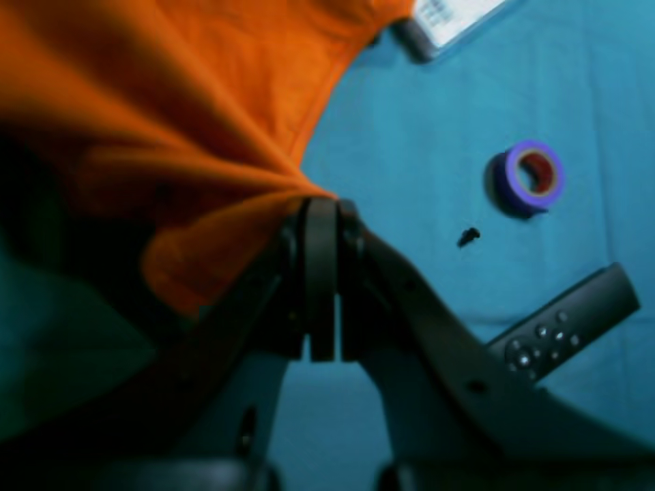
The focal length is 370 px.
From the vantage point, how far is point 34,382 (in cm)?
19.6

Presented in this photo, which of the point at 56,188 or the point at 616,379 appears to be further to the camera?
the point at 616,379

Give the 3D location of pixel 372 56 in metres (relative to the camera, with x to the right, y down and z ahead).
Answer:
(0.033, -0.137, 0.271)

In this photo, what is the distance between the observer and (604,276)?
0.948ft

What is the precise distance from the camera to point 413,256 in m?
0.26

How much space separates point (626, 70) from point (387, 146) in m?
0.26

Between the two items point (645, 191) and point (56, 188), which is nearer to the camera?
point (56, 188)

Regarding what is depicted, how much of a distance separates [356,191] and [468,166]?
0.09 m

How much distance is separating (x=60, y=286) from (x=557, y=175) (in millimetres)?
338

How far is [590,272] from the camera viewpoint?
295 mm

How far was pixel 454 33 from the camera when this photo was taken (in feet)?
0.89

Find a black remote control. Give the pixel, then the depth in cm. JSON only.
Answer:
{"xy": [565, 330], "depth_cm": 26.8}

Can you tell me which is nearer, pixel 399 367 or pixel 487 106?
pixel 399 367

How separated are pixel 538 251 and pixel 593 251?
0.06m

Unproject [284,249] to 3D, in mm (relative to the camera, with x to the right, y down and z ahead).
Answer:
(-11, 1, 93)

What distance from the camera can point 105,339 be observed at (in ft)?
0.68

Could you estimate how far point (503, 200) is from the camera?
0.929 feet

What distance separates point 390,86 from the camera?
0.27 meters
